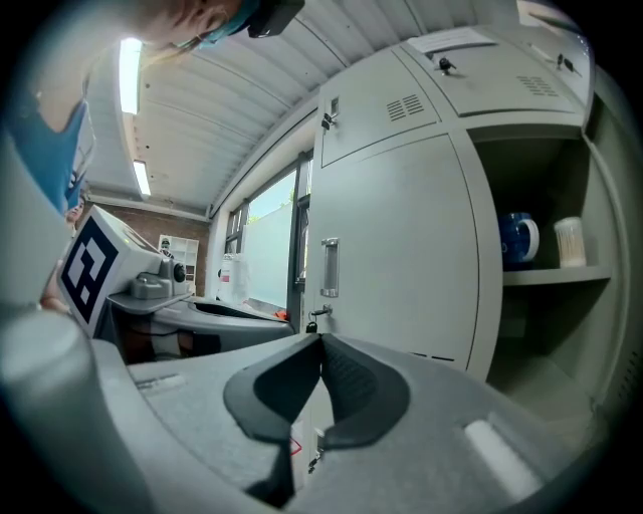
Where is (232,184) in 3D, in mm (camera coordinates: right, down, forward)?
(-1685, -1348, 2419)

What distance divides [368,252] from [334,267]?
0.070 metres

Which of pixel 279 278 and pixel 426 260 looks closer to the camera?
pixel 426 260

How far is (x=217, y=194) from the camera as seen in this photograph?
117.83 inches

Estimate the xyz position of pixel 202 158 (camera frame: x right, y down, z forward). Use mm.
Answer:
(-1966, -1606, 1818)

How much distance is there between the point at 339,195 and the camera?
28.7 centimetres

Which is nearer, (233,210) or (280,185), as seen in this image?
(280,185)

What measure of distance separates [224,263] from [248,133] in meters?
1.738

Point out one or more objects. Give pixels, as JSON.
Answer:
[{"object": "open shelf", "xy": [548, 274]}]

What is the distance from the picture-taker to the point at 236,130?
146.8cm

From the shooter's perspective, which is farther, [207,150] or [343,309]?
[207,150]

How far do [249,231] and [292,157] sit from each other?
57.29 inches

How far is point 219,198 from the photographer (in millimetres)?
2978

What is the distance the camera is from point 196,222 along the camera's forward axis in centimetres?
339.1

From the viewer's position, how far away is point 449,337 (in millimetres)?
142

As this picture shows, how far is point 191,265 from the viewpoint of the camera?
3269 millimetres

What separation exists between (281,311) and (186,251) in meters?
3.699

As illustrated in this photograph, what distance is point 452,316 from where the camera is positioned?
14.5 cm
